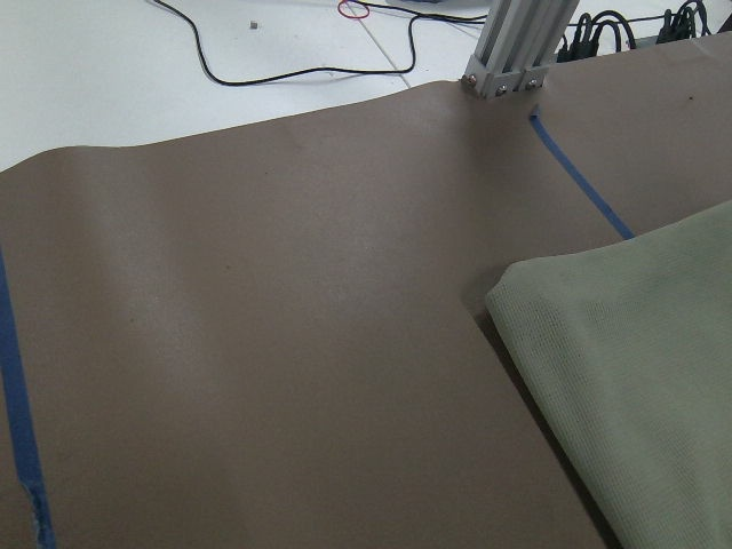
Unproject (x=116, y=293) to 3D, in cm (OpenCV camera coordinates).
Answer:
(-14.3, 0.9, 30.4)

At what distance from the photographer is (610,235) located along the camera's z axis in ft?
1.279

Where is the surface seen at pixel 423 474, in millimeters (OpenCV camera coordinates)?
(30, 102, 275)

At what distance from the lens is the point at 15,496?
0.242m

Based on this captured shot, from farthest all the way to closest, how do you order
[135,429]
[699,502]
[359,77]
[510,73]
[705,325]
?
[359,77], [510,73], [705,325], [699,502], [135,429]

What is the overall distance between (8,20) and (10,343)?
0.477 metres

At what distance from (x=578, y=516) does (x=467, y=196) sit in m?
0.219

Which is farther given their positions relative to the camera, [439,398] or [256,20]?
[256,20]

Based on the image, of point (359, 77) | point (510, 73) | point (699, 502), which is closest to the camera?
point (699, 502)

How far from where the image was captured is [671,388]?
12.81 inches

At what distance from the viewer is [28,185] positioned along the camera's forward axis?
33.5 cm

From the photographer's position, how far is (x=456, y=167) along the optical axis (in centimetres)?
40.3

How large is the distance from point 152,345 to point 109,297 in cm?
4.1

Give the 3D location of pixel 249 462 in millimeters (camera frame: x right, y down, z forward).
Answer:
(-58, 92, 265)

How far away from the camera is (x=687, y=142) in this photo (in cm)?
46.5

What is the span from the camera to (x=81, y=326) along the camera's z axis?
29.1 cm

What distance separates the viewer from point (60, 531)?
0.237 meters

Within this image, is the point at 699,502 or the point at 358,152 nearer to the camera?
the point at 699,502

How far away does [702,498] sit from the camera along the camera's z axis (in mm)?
289

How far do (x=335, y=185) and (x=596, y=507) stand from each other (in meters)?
0.253

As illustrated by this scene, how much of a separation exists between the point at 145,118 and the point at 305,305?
1.078ft

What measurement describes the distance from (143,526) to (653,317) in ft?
1.067

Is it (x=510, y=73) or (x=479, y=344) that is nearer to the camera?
(x=479, y=344)
